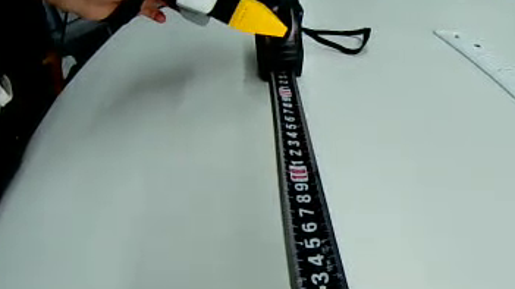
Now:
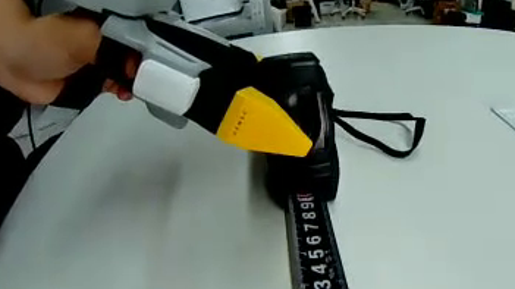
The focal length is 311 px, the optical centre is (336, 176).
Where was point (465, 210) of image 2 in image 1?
[396, 80]
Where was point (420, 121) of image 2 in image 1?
[368, 30]
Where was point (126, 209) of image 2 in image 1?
[152, 94]
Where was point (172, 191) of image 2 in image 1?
[188, 80]
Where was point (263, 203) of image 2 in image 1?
[254, 78]
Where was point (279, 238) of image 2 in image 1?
[265, 93]
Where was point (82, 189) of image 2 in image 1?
[111, 92]
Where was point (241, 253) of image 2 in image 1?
[239, 102]
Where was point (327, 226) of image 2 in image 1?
[297, 81]
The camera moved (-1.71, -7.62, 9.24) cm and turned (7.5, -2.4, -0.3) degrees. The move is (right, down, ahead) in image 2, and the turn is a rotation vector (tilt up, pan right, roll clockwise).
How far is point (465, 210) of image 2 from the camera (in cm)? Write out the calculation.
Same point in image 1: (396, 80)
Lens distortion: too large to triangulate
Estimated depth ≈ 19.4 cm
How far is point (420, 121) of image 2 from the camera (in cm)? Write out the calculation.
Same point in image 1: (368, 30)
Lens distortion: too large to triangulate
Estimated depth ≈ 23.7 cm
